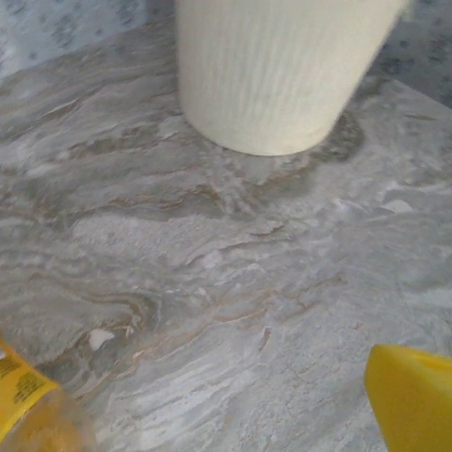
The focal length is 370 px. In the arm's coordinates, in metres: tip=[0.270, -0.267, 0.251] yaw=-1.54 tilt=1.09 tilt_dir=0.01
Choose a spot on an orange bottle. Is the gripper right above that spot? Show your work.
Orange bottle: pixel (35, 418)
Going straight down, the gripper lands: below the picture
Offset right in the picture ≈ -0.090 m
Offset up in the picture ≈ 0.016 m
Picture right, in the arm's axes = (cos(yaw), sin(yaw)) = (cos(-1.54), sin(-1.54)) = (0.031, -1.000)
Picture up, in the arm's axes = (-sin(yaw), cos(yaw)) = (1.000, 0.031)
Move = offset right × picture right + offset up × picture up = -0.090 × (0.031, -1.000) + 0.016 × (1.000, 0.031) = (0.013, 0.090) m
Goal = tip + move = (0.270, -0.267) + (0.013, 0.090) = (0.283, -0.177) m
Distance to move = √(0.013² + 0.090²) = 0.091 m
Lined up (within 0.02 m)? 0.091 ≥ 0.02, so no
